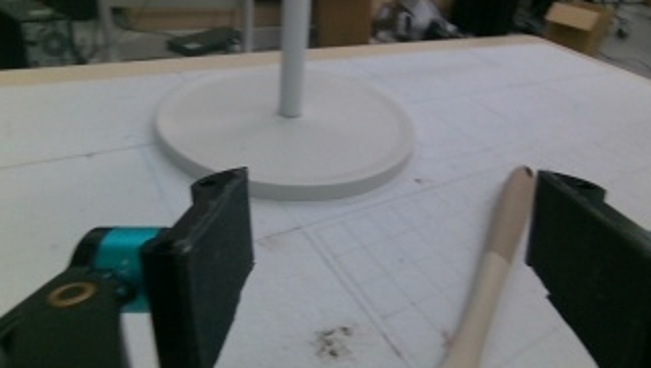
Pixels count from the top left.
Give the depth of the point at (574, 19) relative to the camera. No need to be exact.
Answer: 268cm.
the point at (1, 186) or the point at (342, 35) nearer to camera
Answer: The point at (1, 186).
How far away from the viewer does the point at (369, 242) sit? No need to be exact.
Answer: 27cm.
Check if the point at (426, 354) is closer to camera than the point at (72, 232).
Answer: Yes.
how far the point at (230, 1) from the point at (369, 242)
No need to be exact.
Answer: 199cm.
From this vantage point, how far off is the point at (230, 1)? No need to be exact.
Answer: 200cm.
